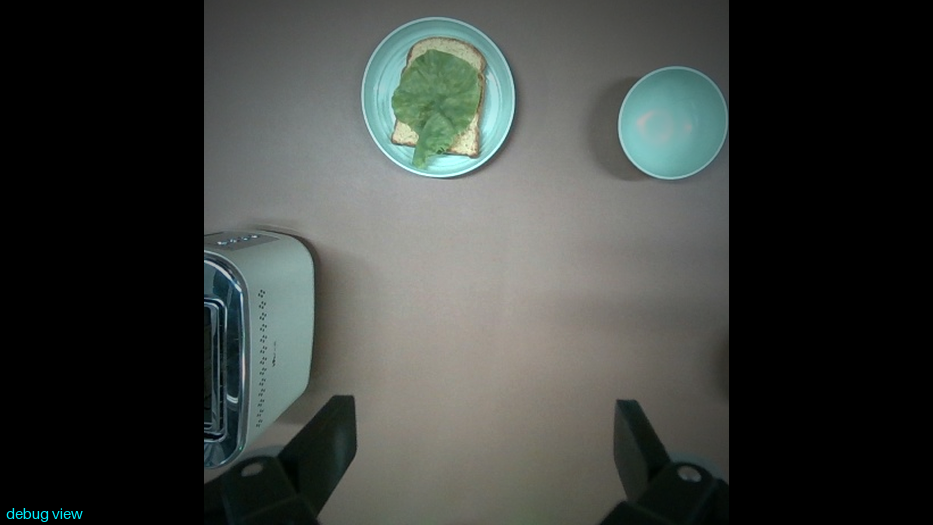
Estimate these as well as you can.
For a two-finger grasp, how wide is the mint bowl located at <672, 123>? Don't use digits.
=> Thirteen centimetres
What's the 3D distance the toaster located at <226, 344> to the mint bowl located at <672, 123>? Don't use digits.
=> Sixty centimetres
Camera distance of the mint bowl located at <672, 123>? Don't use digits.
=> Fifty-eight centimetres
